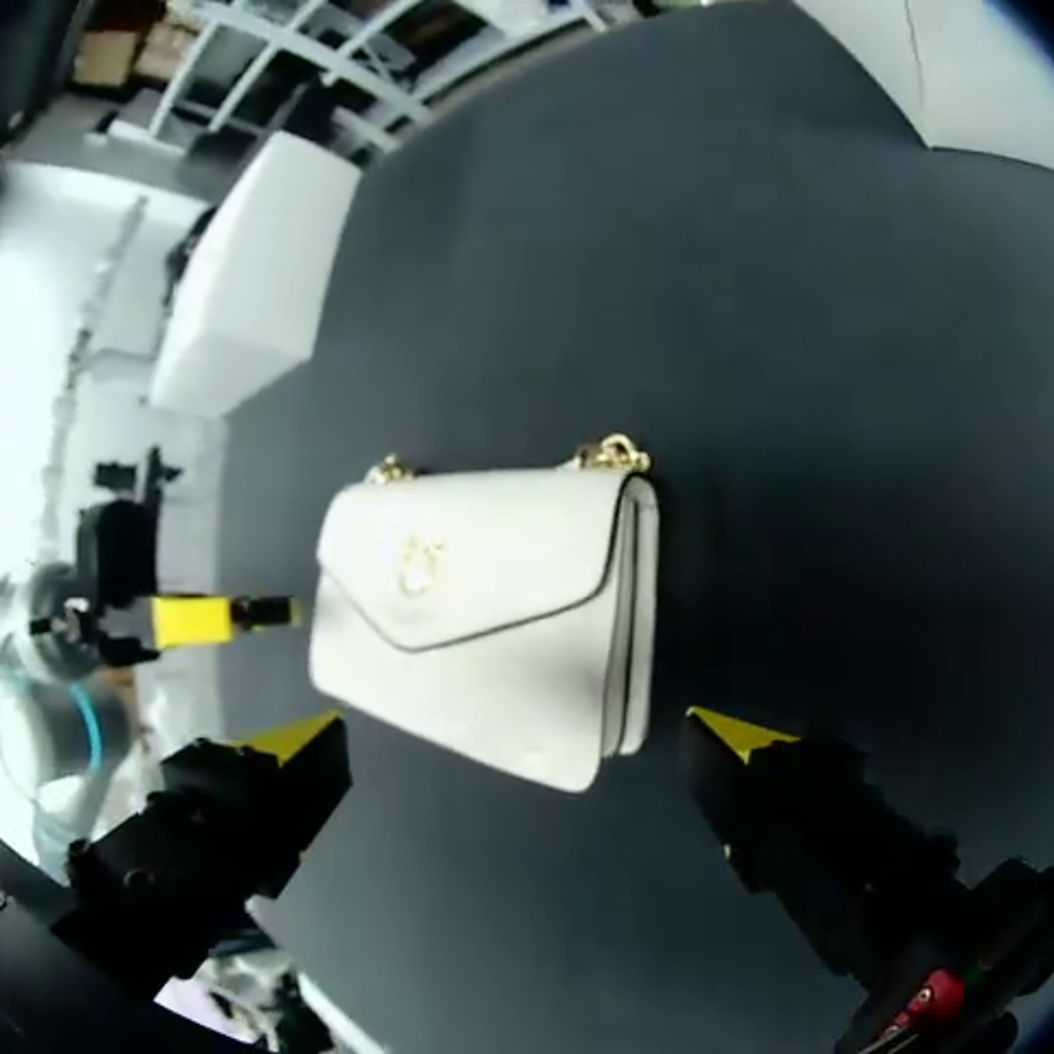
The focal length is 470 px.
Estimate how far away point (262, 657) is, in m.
0.482
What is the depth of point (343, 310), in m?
0.421
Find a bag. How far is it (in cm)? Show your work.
Location: (490, 604)
Endpoints: (477, 761), (489, 472)
Span in the image = sqrt((489 - 477)**2 + (761 - 472)**2) = 289 px
True span ~ 13.3 cm
Depth = focal length * true span / span in the image = 470 * 13.3 / 289 = 21.6 cm
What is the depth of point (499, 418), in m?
0.280
